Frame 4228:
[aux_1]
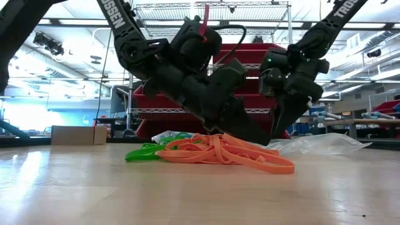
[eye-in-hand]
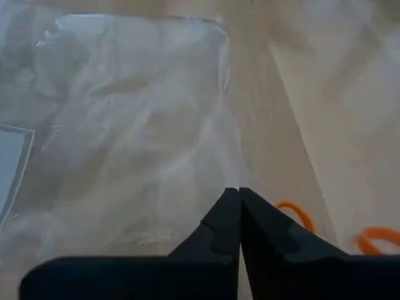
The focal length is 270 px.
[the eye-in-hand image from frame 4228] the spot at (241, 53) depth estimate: 21.2 centimeters
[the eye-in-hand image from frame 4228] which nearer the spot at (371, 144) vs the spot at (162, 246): the spot at (162, 246)
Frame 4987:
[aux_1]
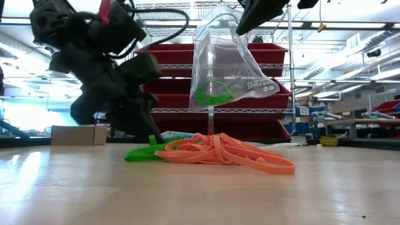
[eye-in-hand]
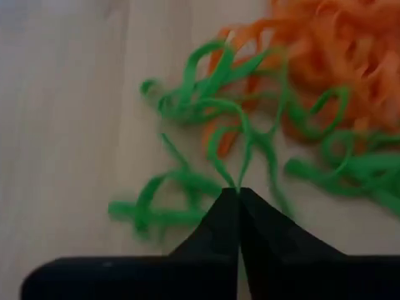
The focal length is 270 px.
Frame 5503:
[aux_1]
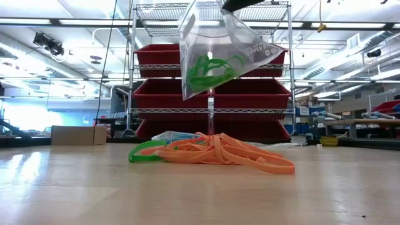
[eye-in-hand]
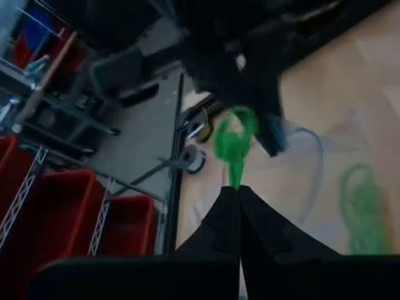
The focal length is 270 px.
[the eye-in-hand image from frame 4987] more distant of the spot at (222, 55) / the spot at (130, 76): the spot at (130, 76)
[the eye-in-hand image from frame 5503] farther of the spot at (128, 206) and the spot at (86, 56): the spot at (86, 56)
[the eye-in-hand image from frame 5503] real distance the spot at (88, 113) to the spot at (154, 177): 202.6 centimeters
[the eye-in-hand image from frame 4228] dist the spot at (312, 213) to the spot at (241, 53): 13.6 centimeters
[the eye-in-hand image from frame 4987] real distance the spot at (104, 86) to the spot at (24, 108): 5.1 centimeters
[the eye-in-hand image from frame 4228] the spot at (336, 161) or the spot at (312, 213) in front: the spot at (312, 213)
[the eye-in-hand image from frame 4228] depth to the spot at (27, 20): 19.8 centimeters
